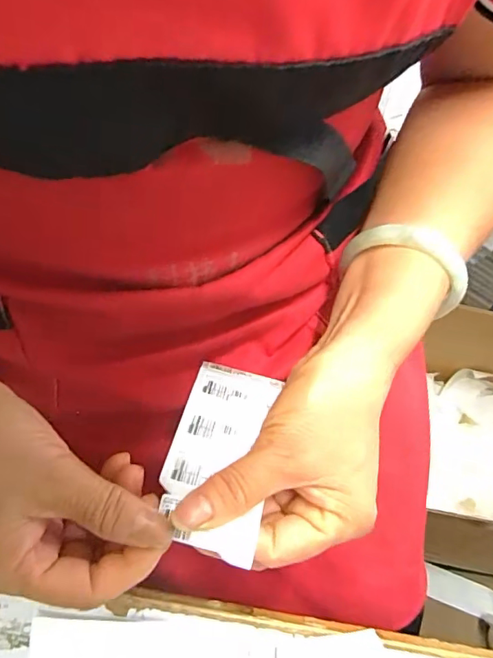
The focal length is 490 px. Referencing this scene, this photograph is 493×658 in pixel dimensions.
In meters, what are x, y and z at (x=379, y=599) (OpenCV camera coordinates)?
(0.100, 0.204, 0.360)

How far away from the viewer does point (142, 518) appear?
209mm

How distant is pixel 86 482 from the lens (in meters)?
0.203

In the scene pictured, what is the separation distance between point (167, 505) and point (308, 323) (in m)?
0.161

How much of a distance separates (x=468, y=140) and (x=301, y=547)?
238 mm

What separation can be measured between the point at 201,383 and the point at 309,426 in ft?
0.229

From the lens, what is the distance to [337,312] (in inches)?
11.02

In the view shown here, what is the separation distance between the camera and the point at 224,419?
0.253 meters

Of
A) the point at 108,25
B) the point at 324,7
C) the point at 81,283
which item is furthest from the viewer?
the point at 81,283

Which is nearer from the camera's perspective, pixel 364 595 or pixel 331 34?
pixel 331 34

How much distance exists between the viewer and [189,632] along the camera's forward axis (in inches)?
10.68

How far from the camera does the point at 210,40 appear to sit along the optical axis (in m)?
0.171

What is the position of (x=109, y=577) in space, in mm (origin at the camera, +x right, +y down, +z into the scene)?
(-60, 109, 203)

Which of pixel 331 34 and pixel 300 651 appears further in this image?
pixel 300 651

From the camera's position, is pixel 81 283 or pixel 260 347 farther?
pixel 260 347

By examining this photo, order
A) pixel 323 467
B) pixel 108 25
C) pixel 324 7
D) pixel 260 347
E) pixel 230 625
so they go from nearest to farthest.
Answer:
1. pixel 108 25
2. pixel 324 7
3. pixel 323 467
4. pixel 230 625
5. pixel 260 347

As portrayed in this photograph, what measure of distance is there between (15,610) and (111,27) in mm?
295

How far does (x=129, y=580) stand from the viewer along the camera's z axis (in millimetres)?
204

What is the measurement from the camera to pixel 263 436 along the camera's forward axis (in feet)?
0.731

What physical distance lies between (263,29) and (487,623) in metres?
0.929

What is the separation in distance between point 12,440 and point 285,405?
121 mm

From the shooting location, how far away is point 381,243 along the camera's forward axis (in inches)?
10.89

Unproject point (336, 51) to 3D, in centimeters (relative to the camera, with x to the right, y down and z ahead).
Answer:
(3.2, -10.1, 19.4)
